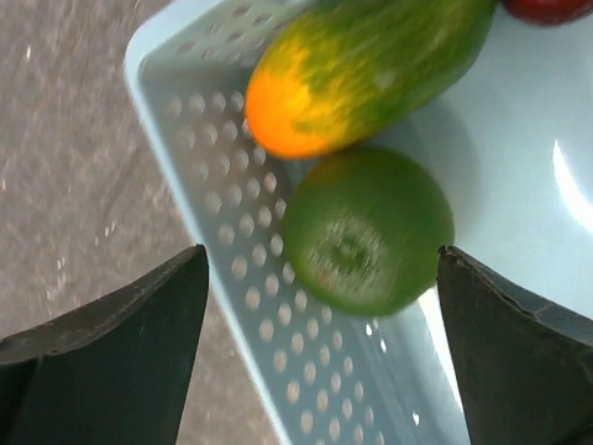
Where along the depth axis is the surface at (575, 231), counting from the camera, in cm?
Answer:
Depth: 21 cm.
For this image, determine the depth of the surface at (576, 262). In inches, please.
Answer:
Roughly 8 in from the viewpoint.
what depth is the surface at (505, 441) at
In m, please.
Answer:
I'd estimate 0.09 m.
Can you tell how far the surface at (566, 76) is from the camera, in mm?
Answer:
195 mm from the camera.
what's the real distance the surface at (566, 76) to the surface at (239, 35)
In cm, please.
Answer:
Roughly 14 cm.
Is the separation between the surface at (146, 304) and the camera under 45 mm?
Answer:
no
